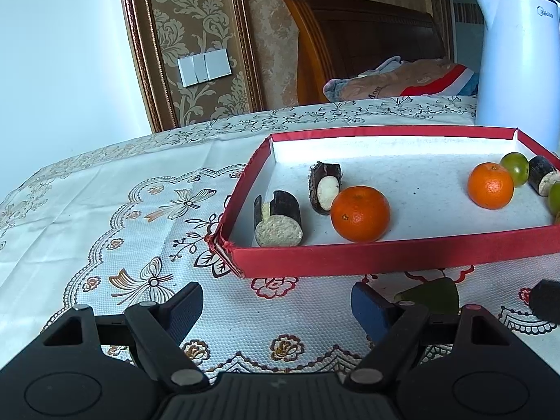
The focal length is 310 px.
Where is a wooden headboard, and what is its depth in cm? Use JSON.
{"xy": [347, 36], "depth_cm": 116.3}
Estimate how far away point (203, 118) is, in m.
0.898
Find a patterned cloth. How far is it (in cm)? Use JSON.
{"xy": [109, 228], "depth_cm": 28.5}
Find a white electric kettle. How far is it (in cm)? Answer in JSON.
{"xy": [524, 83], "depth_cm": 27.7}
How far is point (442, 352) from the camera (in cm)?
12.9
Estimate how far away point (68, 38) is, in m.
0.571
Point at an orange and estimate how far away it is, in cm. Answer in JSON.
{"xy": [361, 210], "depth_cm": 20.1}
